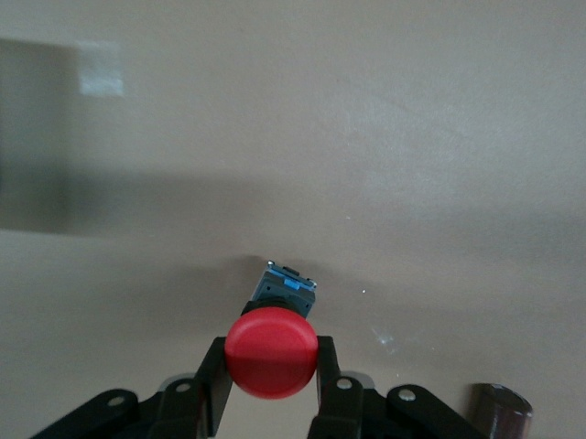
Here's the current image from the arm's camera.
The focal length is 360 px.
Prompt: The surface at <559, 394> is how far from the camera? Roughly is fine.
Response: 0.26 m

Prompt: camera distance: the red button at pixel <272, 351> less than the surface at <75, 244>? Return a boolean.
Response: true

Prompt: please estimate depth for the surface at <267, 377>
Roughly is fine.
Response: 0.14 m

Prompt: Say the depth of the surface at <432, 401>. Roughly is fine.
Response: 0.11 m

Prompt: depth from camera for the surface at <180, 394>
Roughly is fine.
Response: 0.11 m

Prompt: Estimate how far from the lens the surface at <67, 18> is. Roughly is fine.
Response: 0.20 m

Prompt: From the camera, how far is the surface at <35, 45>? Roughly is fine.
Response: 0.20 m

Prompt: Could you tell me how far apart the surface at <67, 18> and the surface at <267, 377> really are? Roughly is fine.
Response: 0.22 m

